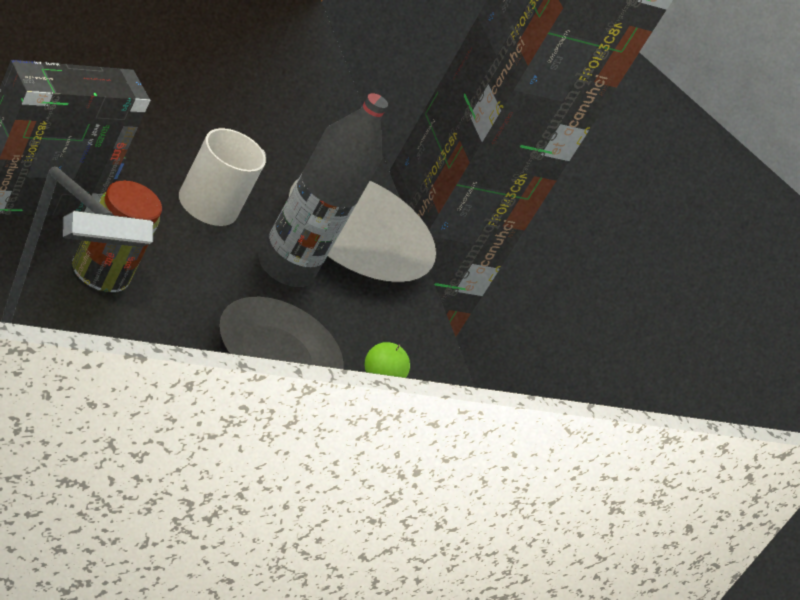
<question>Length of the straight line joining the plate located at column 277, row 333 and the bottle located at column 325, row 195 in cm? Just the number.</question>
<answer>20</answer>
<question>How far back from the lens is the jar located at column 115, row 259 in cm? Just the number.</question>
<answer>240</answer>
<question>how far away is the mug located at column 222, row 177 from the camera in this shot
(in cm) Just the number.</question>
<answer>261</answer>
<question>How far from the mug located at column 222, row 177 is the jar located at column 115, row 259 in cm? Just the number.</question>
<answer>27</answer>
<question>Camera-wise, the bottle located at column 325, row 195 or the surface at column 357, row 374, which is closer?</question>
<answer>surface at column 357, row 374</answer>
